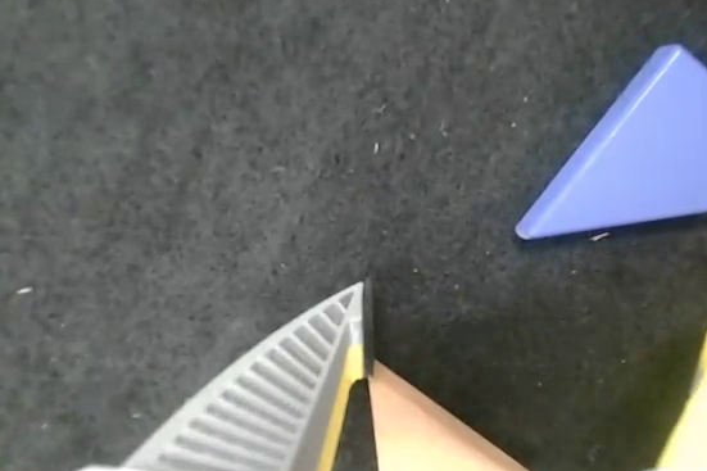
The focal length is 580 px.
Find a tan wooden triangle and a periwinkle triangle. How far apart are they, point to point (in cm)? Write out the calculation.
Tan wooden triangle: at (430, 453), depth ≈ 11.6 cm
Periwinkle triangle: at (680, 158), depth ≈ 10.9 cm
Difference across the image ≈ 7.4 cm
Depth difference = 11.6 − 10.9 = 0.7 cm
Straight-line distance = √(difference across the image² + depth difference²) = √(7.4² + 0.7²) = 7.4 cm
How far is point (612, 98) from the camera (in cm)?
11.4
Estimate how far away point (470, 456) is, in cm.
11.6
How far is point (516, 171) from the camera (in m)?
0.117
